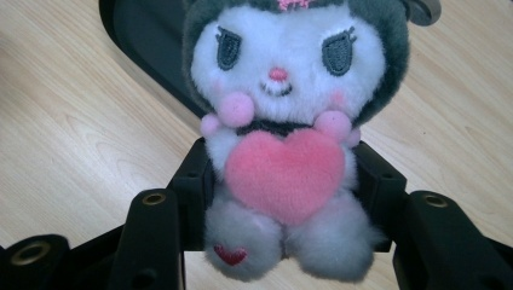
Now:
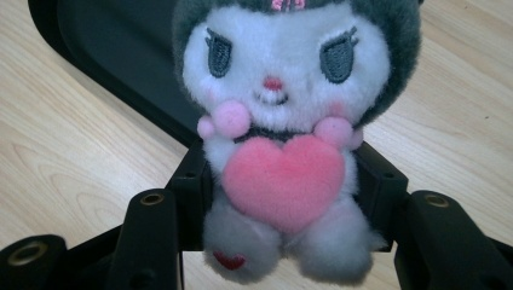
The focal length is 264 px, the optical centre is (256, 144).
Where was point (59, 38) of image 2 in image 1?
[114, 35]
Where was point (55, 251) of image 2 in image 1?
on the gripper
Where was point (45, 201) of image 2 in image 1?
[90, 163]
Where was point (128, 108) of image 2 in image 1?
[165, 97]
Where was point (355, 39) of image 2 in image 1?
moved
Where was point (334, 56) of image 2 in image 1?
moved
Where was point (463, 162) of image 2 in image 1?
[406, 162]
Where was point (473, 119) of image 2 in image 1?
[416, 133]
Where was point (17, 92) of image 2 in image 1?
[73, 73]
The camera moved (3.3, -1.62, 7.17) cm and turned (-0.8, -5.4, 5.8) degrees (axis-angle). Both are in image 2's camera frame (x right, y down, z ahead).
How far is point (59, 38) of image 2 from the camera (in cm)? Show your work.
Match in image 1: (114, 35)
Lens distortion: small
Corrected for the turn = (114, 35) rotated by (0.8, 5.4, -5.8) degrees = (134, 49)
Parallax in x = 134 - 59 = 75 px
Pixels from centre = 134 - 256 = -122 px
Depth = (focal length * move right - pixels from centre * move ahead) / parallax = (264 * 3.3 - (-122) * 7.17) / 75 = (871.2 - (-874.74)) / 75 = 1745.94 / 75 = 23.3 cm
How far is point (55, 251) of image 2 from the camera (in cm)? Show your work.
Match in image 1: it moves with the camera, so can't triangulate
Depth ~ 5.5 cm
